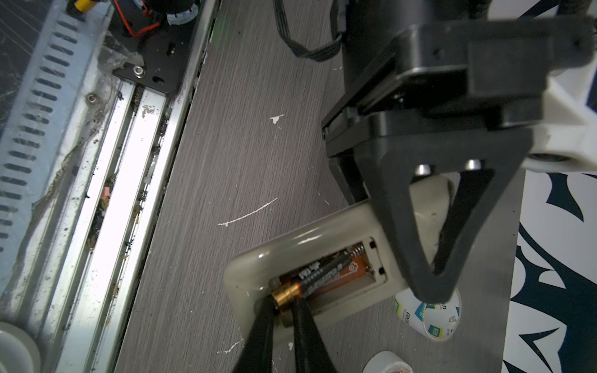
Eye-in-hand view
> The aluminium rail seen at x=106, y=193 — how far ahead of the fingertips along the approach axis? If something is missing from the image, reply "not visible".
0.129m
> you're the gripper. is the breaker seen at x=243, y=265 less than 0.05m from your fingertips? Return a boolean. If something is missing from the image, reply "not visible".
not visible
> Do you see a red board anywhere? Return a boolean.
false
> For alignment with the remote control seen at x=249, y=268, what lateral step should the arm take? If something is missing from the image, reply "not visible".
left: 0.016m
